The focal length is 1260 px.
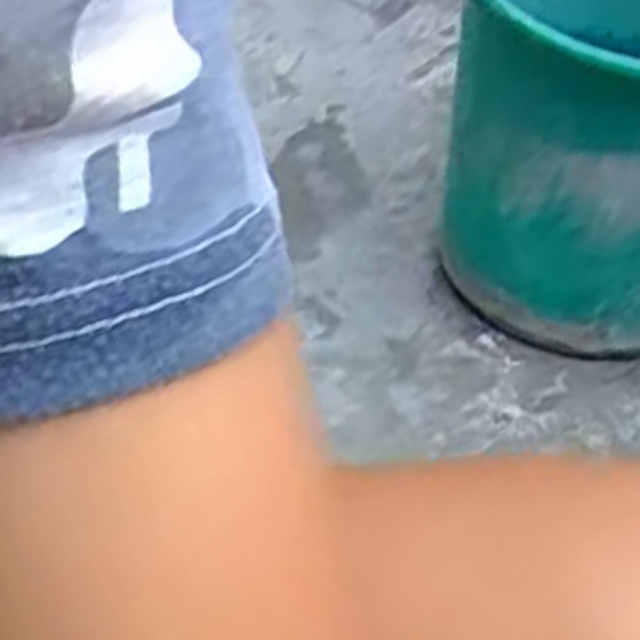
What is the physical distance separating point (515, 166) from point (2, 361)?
2.321ft

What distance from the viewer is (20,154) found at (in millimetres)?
170

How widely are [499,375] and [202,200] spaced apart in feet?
2.50

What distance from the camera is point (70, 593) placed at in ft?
0.58

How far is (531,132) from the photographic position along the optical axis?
2.724 ft

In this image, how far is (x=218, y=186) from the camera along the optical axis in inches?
7.44

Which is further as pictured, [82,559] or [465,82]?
[465,82]

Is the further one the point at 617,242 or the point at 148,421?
the point at 617,242

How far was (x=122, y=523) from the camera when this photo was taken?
0.18 m

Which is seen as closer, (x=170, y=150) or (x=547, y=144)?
(x=170, y=150)

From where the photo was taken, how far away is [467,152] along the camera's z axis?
86.7cm

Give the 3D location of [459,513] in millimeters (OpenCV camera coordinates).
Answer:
(26, 37, 236)

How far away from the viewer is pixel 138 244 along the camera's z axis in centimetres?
17.7

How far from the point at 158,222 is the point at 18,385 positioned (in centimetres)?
3.0

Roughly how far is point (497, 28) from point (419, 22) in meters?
0.45

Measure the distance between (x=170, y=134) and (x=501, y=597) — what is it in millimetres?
110

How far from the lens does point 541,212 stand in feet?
2.89

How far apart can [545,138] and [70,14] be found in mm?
682

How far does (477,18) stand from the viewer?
839 millimetres

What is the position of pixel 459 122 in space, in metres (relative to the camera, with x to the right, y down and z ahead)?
(0.095, -0.132, 0.875)

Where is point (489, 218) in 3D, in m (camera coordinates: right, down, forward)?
(0.119, -0.070, 0.900)
